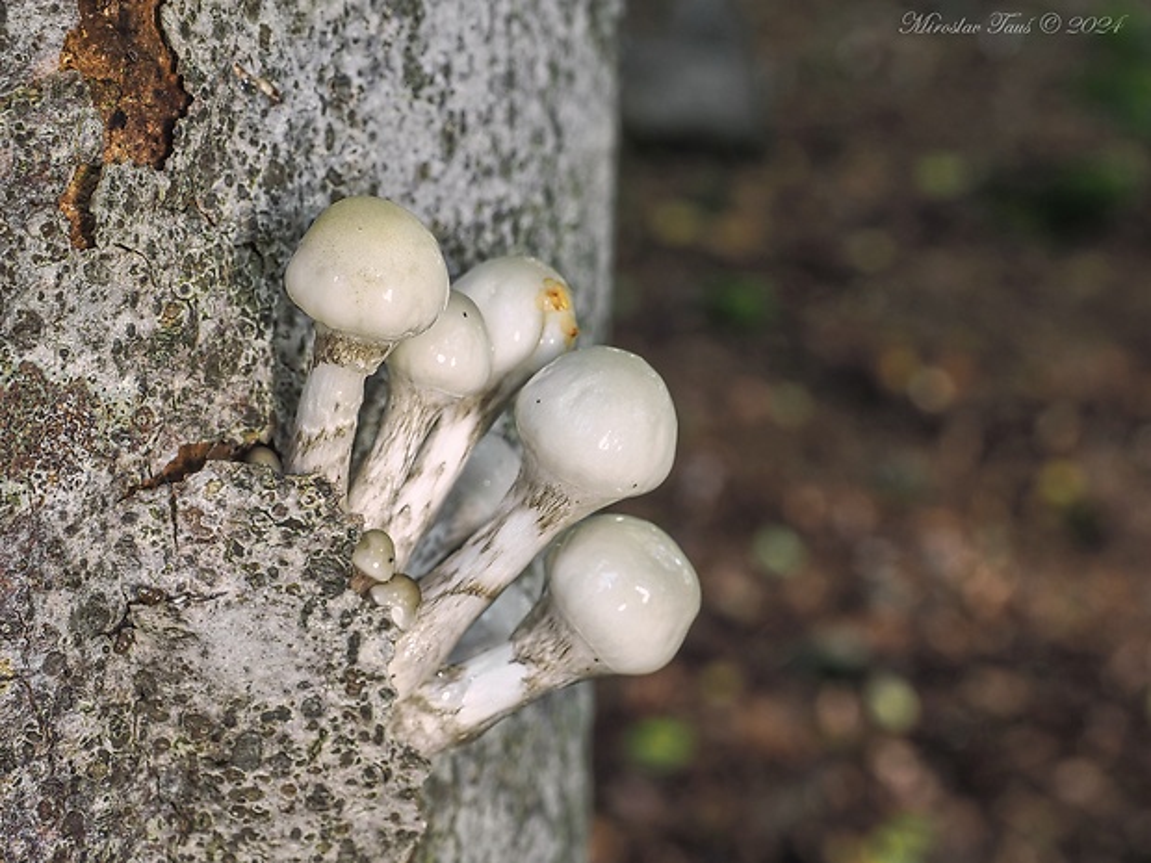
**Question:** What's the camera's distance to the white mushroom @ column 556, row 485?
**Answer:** Roughly 12.1in

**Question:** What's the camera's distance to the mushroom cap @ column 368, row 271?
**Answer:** Roughly 11.0in

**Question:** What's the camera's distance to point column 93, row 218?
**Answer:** Roughly 11.1in

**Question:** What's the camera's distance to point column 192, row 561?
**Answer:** Roughly 11.5in

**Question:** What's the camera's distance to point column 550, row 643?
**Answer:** Roughly 12.5in

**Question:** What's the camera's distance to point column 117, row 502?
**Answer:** Roughly 11.3in

